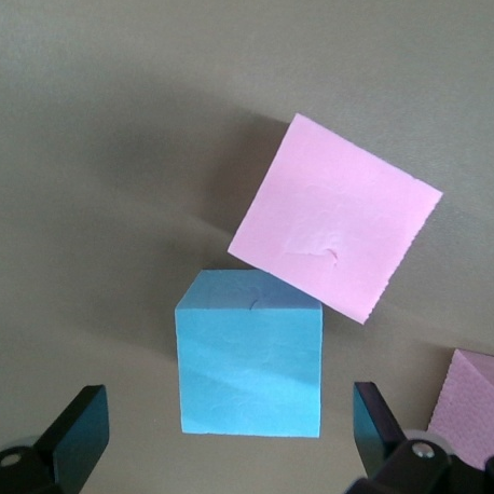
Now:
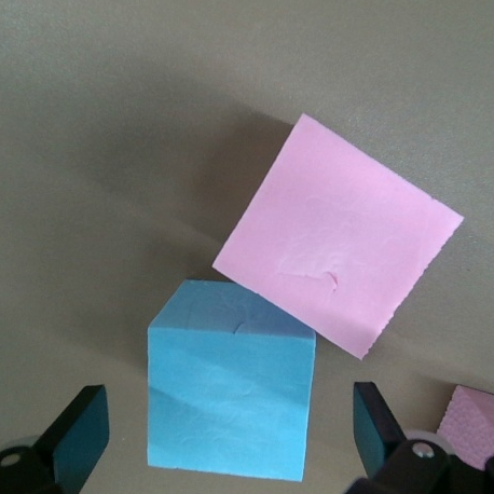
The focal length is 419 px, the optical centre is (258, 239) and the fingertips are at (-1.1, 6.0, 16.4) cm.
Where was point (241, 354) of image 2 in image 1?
[257, 327]
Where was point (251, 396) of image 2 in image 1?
[269, 363]
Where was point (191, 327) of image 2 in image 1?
[212, 307]
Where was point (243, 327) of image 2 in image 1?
[257, 304]
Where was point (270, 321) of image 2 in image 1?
[281, 298]
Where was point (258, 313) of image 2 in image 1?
[269, 292]
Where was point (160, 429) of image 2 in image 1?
[191, 399]
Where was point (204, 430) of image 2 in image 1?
[230, 397]
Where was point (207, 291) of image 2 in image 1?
[223, 278]
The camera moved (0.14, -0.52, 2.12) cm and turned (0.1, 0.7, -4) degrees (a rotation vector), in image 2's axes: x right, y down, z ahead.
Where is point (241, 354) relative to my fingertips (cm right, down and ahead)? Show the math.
Match in image 1: (257, 327)
Lens distortion: small
Corrected for the turn = (257, 327) rotated by (-0.1, -0.7, 4) degrees = (246, 327)
Disparity in y = 327 − 354 = -27 px
Pixels from centre = 327 − 239 = 88 px
Depth = (focal length × move down − pixels from centre × move ahead) / disparity = (419 × (-0.52) − 88 × 2.12) / (-27) = (-217.88 − 186.56) / (-27) = -404.44 / (-27) = 15.0 cm
Right of the camera = (x − centre x) × depth / focal length = (241 − 258) × 15.0 / 419 = -0.6 cm
Down from the camera = (y − centre y) × depth / focal length = (354 − 239) × 15.0 / 419 = 4.1 cm
From the fingertips = (right, down, depth) − fingertips = (-0.6, 4.1, 15.0) − (-1.1, 6.0, 16.4) = (0.5, -1.9, -1.4) cm
Would closing now pinch that exact spot? no
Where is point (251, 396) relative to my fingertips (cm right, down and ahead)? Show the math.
Match in image 1: (269, 363)
Lens distortion: small
Corrected for the turn = (269, 363) rotated by (-0.1, -0.7, 4) degrees = (255, 364)
Disparity in y = 364 − 396 = -32 px
Pixels from centre = 364 − 239 = 125 px
Depth = (focal length × move down − pixels from centre × move ahead) / disparity = (419 × (-0.52) − 125 × 2.12) / (-32) = (-217.88 − 265) / (-32) = -482.88 / (-32) = 15.1 cm
Right of the camera = (x − centre x) × depth / focal length = (251 − 258) × 15.1 / 419 = -0.3 cm
Down from the camera = (y − centre y) × depth / focal length = (396 − 239) × 15.1 / 419 = 5.7 cm
From the fingertips = (right, down, depth) − fingertips = (-0.3, 5.7, 15.1) − (-1.1, 6.0, 16.4) = (0.8, -0.3, -1.3) cm
Would closing now pinch that exact spot? yes
